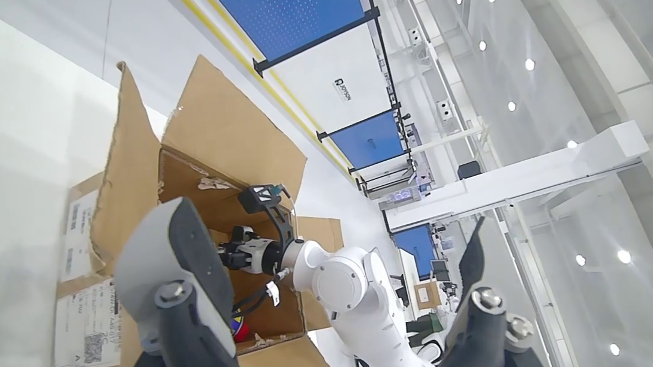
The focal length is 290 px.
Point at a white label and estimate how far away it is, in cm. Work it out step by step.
Location: (74, 265)
Edge pixels: (75, 277), (81, 197)
Size in the image = √((81 − 75)² + (277 − 197)²) = 80 px
Actual size ≈ 8.9 cm
Distance = focal length × actual size ÷ size in the image = 290 × 8.9 ÷ 80 = 32.3 cm
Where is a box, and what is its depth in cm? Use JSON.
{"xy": [218, 146], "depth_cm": 38.6}
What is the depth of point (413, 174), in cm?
615.5
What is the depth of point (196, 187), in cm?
41.0
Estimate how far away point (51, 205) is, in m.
0.33
